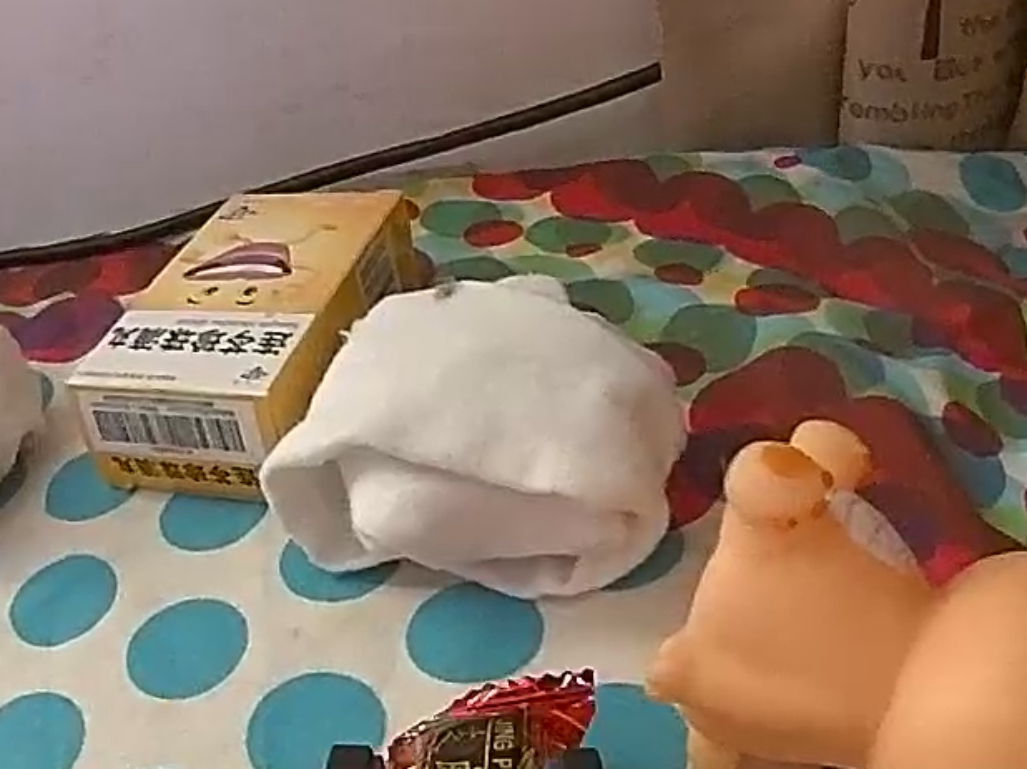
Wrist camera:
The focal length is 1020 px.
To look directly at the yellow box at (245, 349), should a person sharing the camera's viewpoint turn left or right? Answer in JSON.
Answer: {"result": "left"}
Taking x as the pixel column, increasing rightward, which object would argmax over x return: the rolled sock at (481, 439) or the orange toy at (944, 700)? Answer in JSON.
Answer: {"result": "the orange toy"}
